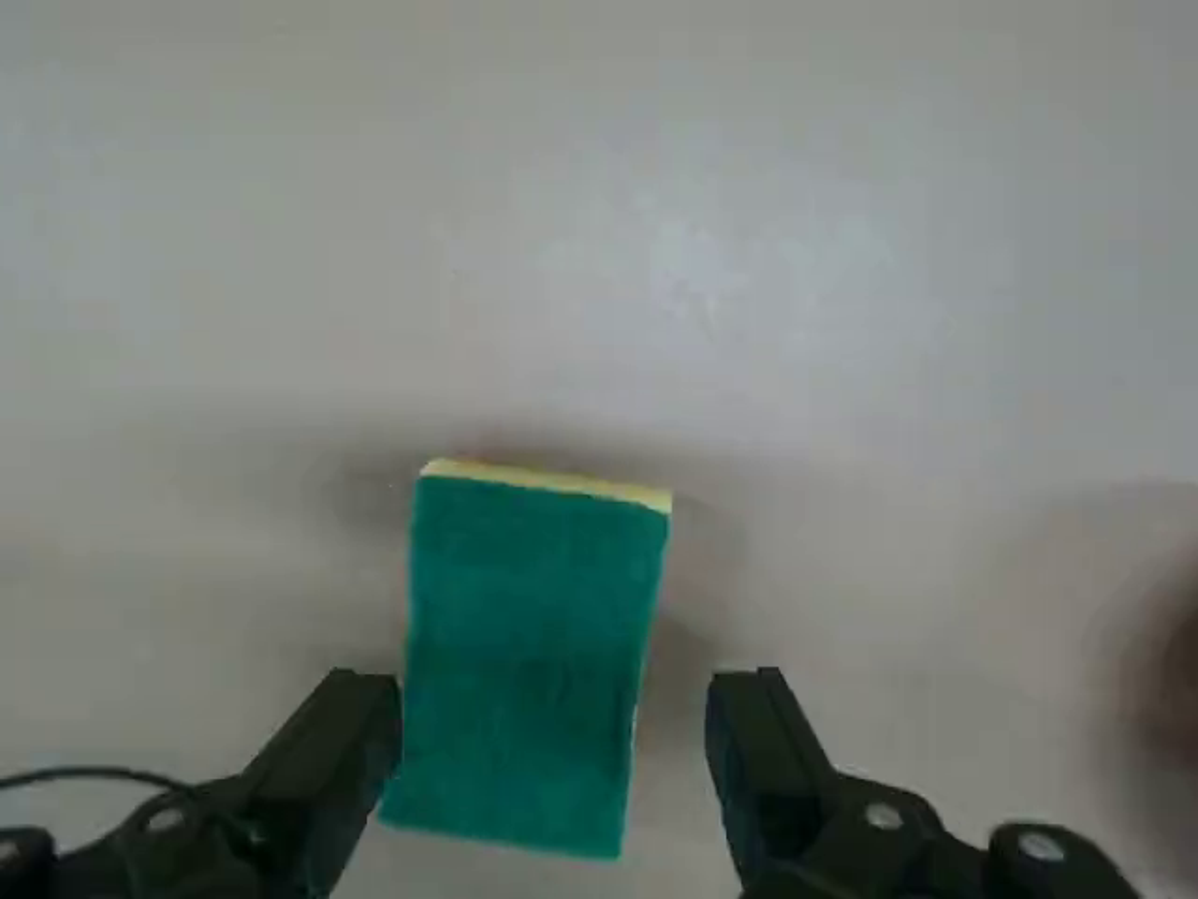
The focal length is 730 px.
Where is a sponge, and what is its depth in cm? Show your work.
Position in the image: (534, 575)
Edges: (408, 640), (641, 675)
Apparent size = sqrt((641 - 408)**2 + (675 - 640)**2) = 236 px
Actual size ~ 6.2 cm
Depth = focal length * actual size / apparent size = 730 * 6.2 / 236 = 19.2 cm
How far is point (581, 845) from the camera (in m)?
0.196
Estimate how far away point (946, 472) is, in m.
0.211
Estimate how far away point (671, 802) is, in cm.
22.3
